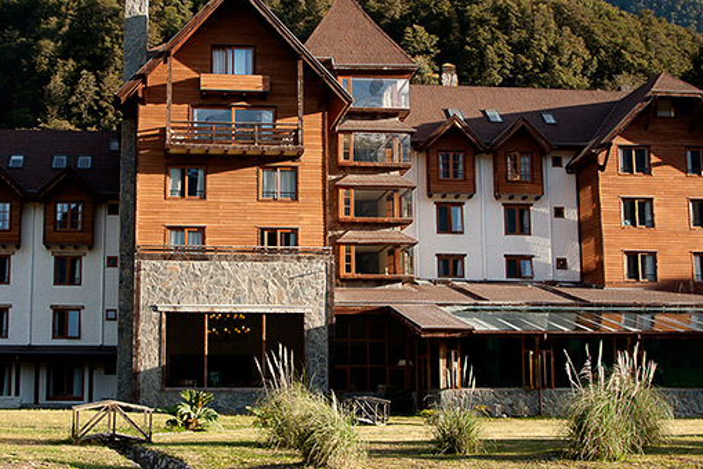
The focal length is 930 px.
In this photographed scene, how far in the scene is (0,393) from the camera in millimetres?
36863

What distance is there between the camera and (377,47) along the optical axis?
38.5 meters

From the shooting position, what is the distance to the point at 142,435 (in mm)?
21020

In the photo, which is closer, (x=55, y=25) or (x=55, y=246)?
(x=55, y=246)

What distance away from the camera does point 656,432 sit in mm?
19146

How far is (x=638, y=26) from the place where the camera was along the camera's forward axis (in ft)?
247

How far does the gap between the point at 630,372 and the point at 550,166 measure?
2120 centimetres

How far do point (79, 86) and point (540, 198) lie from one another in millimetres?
33313

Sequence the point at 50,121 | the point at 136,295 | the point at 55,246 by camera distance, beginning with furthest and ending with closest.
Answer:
the point at 50,121 > the point at 55,246 > the point at 136,295

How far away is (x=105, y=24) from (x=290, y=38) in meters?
34.8

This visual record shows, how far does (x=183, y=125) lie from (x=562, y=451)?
18716 millimetres

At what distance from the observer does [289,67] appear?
33.9 m

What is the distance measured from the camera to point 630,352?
31746 mm

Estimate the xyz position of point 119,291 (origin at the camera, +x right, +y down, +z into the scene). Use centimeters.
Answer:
(-907, 221, 3584)

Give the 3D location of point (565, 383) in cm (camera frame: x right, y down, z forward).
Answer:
(686, 482, 3112)

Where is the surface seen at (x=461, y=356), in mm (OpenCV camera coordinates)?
(3600, 4010, 31391)

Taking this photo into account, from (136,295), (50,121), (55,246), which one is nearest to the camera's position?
(136,295)

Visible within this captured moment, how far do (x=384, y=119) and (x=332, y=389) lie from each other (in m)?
12.2

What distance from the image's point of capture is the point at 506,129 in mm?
40954

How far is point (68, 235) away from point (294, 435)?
22677mm

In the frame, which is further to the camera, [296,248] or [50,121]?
[50,121]

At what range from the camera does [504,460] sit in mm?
18349
